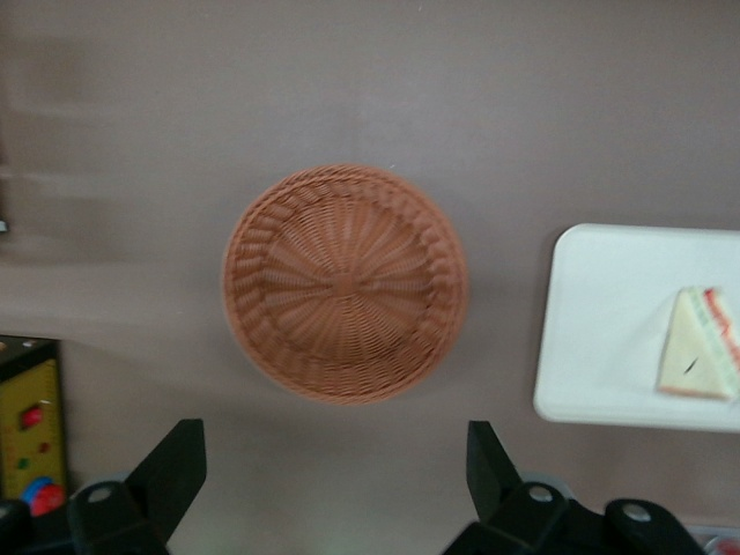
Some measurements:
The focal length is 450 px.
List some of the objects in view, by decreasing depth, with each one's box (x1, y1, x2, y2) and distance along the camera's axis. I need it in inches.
yellow control box: [0, 335, 67, 516], 22.7 in
white cutting board: [534, 224, 740, 431], 22.7 in
brown wicker basket: [223, 164, 468, 405], 22.5 in

